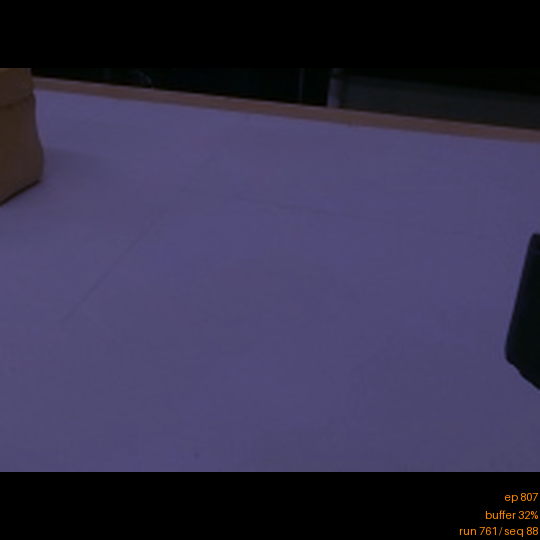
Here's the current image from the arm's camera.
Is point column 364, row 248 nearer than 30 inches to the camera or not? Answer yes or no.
Yes.
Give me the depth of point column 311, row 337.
9 inches.
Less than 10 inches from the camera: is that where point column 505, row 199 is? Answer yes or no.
No.
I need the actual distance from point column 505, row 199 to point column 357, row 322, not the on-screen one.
7 inches.
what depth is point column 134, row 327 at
9 inches.
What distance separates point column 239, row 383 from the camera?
8 inches.
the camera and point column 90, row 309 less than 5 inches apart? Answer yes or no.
No.
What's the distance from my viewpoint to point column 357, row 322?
10 inches.
